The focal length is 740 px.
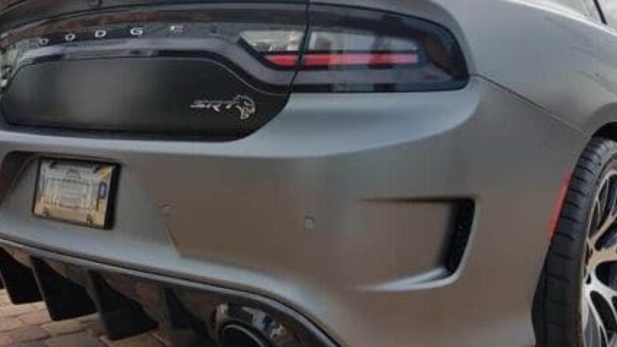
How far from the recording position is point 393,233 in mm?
1691

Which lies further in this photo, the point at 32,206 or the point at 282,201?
the point at 32,206

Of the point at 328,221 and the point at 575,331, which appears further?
the point at 575,331

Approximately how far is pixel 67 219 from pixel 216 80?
0.61 meters

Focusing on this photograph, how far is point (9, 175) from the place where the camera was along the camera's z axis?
220cm

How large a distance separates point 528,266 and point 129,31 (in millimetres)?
1224

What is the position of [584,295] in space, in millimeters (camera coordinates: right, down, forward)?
(822, 364, 2277)

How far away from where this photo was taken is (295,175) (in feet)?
5.40

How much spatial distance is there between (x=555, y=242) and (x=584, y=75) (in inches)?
20.0

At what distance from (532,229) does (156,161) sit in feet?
3.22

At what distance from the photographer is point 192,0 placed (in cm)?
185

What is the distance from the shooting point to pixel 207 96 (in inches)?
71.3

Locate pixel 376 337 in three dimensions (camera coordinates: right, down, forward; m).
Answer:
(0.16, 0.38, 1.72)

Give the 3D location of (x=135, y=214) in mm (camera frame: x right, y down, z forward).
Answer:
(-444, 106, 1881)

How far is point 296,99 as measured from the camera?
5.68 feet

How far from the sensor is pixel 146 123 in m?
1.90

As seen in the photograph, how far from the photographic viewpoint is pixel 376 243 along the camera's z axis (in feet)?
5.50

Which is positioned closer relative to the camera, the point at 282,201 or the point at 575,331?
the point at 282,201

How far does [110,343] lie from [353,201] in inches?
61.1

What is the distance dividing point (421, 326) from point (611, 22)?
5.28 feet

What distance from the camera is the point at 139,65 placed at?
1918 millimetres
